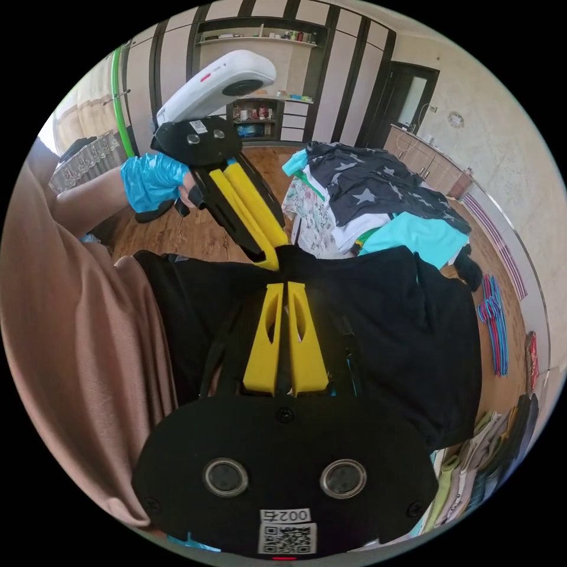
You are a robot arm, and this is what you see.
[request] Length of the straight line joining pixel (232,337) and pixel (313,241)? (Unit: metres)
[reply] 0.844 m
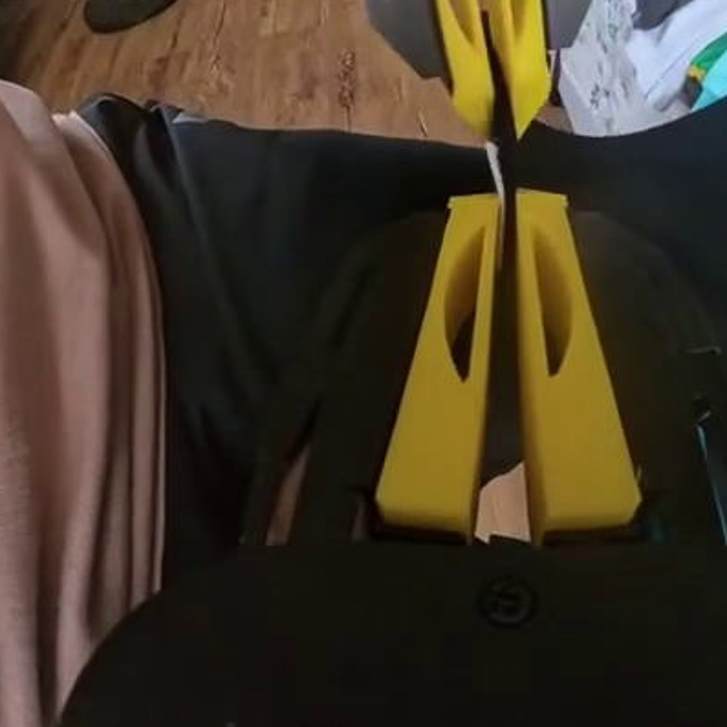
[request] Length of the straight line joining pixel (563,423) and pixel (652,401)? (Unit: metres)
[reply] 0.014 m
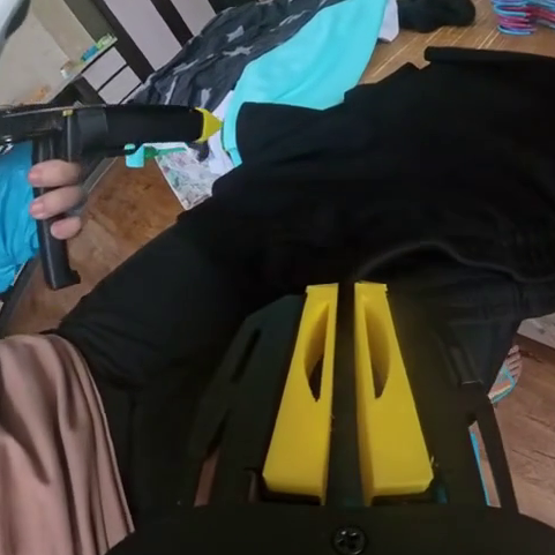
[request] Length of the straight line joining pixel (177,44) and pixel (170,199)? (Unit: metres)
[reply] 2.267 m
